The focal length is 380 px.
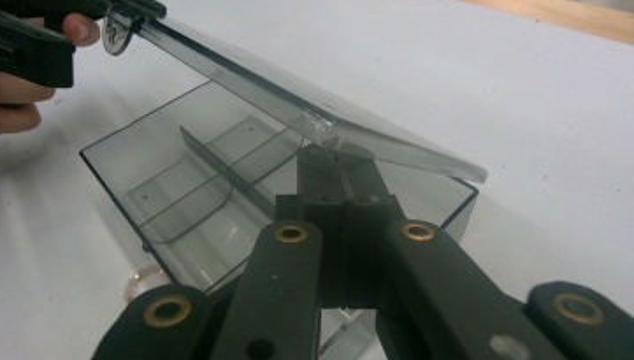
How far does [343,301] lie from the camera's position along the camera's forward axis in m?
0.082

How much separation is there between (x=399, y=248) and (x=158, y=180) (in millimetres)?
226

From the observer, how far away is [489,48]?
0.330 metres

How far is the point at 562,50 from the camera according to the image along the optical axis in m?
0.317

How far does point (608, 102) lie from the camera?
0.270 m

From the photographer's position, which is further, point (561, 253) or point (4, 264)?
point (4, 264)

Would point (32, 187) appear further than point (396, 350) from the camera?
Yes

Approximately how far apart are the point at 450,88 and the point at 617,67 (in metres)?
0.125

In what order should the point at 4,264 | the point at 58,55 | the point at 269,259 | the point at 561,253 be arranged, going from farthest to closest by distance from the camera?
the point at 4,264
the point at 561,253
the point at 58,55
the point at 269,259

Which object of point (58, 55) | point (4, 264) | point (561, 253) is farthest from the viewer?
point (4, 264)

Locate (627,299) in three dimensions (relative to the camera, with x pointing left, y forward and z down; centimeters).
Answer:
(-14.2, 17.9, 5.5)

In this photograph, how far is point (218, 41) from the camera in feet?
1.268

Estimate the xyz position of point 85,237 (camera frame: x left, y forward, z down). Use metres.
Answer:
(0.144, 0.231, 0.036)

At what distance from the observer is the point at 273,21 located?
406 millimetres

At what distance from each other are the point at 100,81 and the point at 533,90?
1.227ft

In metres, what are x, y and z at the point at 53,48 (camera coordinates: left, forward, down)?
(0.117, 0.164, -0.059)

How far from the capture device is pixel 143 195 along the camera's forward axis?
248 mm

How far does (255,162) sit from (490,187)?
5.59 inches

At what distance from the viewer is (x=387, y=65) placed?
0.328 m

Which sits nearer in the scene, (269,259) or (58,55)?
(269,259)

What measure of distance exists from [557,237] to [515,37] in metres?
0.211

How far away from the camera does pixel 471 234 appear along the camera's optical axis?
208 millimetres
